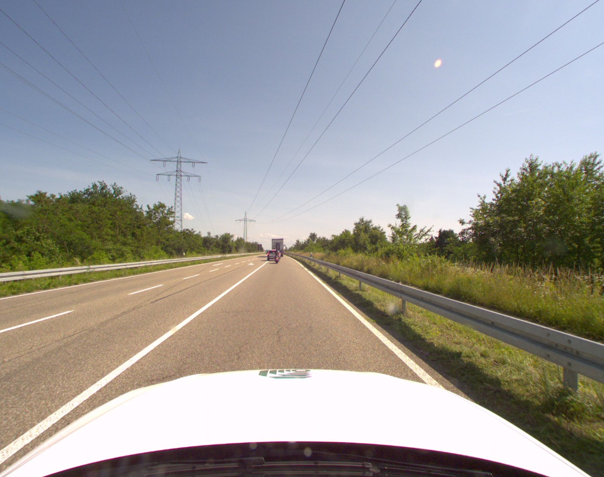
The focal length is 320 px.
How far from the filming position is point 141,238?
39.4m

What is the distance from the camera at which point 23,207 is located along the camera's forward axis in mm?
23436

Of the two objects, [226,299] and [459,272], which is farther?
[459,272]

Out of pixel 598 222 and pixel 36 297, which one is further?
pixel 598 222

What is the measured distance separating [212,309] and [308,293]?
3.67 m

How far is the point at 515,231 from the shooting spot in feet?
66.1

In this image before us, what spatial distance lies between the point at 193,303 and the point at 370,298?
4.95m

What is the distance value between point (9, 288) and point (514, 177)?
96.3 ft

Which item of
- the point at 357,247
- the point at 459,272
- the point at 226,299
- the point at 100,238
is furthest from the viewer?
the point at 357,247

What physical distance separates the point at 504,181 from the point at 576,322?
849 inches

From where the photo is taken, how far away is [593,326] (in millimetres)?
6395

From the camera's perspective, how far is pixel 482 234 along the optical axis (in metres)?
21.0

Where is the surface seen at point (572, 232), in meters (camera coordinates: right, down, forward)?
(15.27, -0.29, 19.24)

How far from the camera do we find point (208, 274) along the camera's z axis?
1932 centimetres

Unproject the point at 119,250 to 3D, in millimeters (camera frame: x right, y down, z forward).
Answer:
(-18187, 1218, 30093)

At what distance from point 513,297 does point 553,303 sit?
136cm

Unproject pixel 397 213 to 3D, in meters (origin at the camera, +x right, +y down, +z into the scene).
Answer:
(7.20, -1.85, 25.15)

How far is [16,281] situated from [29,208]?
16641 mm

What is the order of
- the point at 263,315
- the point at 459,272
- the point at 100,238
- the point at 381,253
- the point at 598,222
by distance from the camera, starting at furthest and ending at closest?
the point at 100,238 > the point at 381,253 > the point at 598,222 > the point at 459,272 > the point at 263,315

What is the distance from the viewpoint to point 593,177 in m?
22.1

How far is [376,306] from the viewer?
307 inches

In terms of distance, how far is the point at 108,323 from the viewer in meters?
6.19

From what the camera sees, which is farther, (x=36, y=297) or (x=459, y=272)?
(x=459, y=272)
